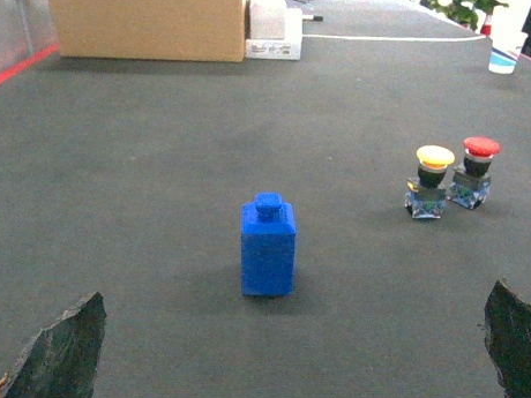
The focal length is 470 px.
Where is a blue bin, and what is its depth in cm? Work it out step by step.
Position in the image: (269, 223)
Opposite edges: (268, 192), (268, 295)
Size in pixels = 295 - 192 = 103 px
Physical size ~ 9.4 cm
Depth = focal length * physical size / size in pixels = 470 * 9.4 / 103 = 42.9 cm
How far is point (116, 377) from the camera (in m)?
0.346
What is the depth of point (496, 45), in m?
1.078
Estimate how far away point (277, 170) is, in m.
0.639
